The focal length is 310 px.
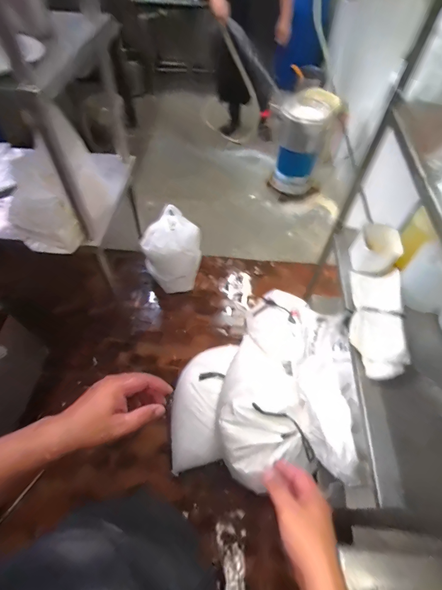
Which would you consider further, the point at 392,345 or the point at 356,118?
the point at 356,118

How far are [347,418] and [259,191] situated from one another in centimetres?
187.5

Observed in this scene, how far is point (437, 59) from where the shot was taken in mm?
1053

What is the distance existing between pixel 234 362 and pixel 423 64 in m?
1.27

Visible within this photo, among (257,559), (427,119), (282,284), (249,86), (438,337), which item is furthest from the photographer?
(249,86)

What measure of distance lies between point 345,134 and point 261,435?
2.30 m

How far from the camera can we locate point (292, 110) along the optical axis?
1.88 m

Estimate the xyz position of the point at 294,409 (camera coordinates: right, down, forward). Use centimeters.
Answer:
(23.7, 37.1, 101.3)

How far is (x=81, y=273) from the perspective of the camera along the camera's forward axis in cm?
130.0

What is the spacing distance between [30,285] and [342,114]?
7.575 ft

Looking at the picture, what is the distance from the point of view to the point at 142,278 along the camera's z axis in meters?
1.83

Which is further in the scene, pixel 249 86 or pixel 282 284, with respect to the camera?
pixel 249 86

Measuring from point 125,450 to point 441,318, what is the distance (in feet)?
3.94

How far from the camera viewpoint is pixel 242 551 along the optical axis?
1.08 m

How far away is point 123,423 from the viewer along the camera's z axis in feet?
1.28

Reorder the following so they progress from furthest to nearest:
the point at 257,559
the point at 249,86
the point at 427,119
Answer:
the point at 249,86 → the point at 257,559 → the point at 427,119

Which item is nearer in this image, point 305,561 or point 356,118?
point 305,561

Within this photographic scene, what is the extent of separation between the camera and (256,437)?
3.253 feet

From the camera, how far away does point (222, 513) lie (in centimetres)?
113.9

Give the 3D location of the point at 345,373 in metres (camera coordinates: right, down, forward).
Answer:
(0.398, 0.251, 1.001)

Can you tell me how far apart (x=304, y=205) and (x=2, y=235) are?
1.93m

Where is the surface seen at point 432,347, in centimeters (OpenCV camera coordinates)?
(64.0, 15.9, 94.9)

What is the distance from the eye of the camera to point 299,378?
3.334 ft
